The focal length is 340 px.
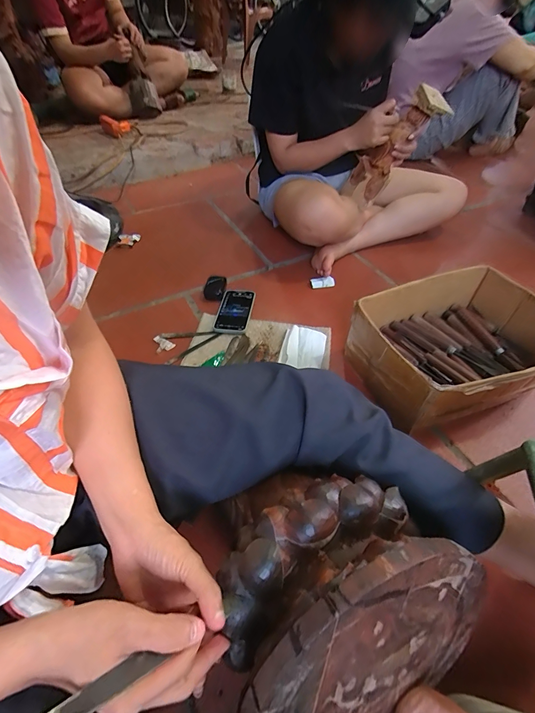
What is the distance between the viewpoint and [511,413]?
0.627 meters

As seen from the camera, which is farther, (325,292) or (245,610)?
(325,292)

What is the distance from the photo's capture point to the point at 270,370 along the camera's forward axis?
1.353 ft

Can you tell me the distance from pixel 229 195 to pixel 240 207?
94 millimetres

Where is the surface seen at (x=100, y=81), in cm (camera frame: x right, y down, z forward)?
(-71.1, -117.0, 143.6)

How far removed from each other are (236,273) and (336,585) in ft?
2.766

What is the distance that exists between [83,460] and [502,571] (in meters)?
0.545

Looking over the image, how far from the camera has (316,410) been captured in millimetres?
386

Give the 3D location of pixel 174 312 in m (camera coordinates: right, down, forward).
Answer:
(-0.225, -0.107, 0.817)

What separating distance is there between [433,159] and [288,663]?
5.892ft

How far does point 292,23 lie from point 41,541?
1.030 m

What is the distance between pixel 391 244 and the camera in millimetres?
1019

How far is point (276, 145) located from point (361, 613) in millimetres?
1030

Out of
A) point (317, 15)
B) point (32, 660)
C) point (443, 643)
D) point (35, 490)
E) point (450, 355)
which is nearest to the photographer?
point (32, 660)

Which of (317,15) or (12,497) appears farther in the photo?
(317,15)

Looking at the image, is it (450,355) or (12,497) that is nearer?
(12,497)

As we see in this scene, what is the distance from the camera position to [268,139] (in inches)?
36.45

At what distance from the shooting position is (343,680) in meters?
0.257

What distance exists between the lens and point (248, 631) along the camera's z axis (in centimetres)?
30.5

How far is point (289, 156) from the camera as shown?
3.047 ft

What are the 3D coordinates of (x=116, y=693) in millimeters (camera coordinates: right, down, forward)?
(-101, 226, 226)

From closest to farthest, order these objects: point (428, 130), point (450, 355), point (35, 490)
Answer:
1. point (35, 490)
2. point (450, 355)
3. point (428, 130)

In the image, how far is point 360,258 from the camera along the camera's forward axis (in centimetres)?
99.9
